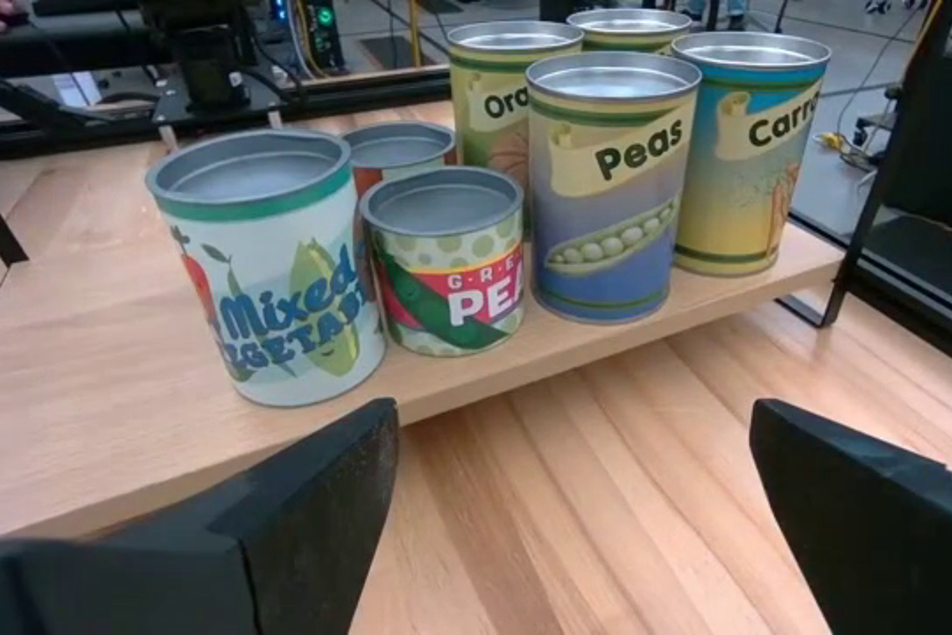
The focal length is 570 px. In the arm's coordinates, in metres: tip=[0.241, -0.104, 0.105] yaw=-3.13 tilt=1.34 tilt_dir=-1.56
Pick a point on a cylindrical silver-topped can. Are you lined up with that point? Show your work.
Cylindrical silver-topped can: at (281, 203)
Going straight down, the gripper lands: below the picture
Offset right in the picture ≈ -0.085 m
Offset up in the picture ≈ 0.083 m
Picture right, in the arm's axes = (cos(yaw), sin(yaw)) = (cos(-3.13), sin(-3.13)) = (-1.000, -0.012)
Picture up, in the arm's axes = (-sin(yaw), cos(yaw)) = (0.012, -1.000)
Move = offset right × picture right + offset up × picture up = -0.085 × (-1.000, -0.012) + 0.083 × (0.012, -1.000) = (0.086, -0.082) m
Target = tip + move = (0.241, -0.104) + (0.086, -0.082) = (0.327, -0.186) m
Length of the move = √(0.086² + (-0.082)²) = 0.119 m
Lined up (within 0.02 m)? 0.119 ≥ 0.02, so no
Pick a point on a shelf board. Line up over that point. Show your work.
Shelf board: at (117, 425)
Going straight down, the gripper lands: below the picture
Offset right in the picture ≈ -0.163 m
Offset up in the picture ≈ 0.072 m
Picture right, in the arm's axes = (cos(yaw), sin(yaw)) = (cos(-3.13), sin(-3.13)) = (-1.000, -0.012)
Picture up, in the arm's axes = (-sin(yaw), cos(yaw)) = (0.012, -1.000)
Move = offset right × picture right + offset up × picture up = -0.163 × (-1.000, -0.012) + 0.072 × (0.012, -1.000) = (0.164, -0.070) m
Target = tip + move = (0.241, -0.104) + (0.164, -0.070) = (0.405, -0.174) m
Length of the move = √(0.164² + (-0.070)²) = 0.178 m
Lined up before the move (within 0.02 m)? 0.178 ≥ 0.02, so no
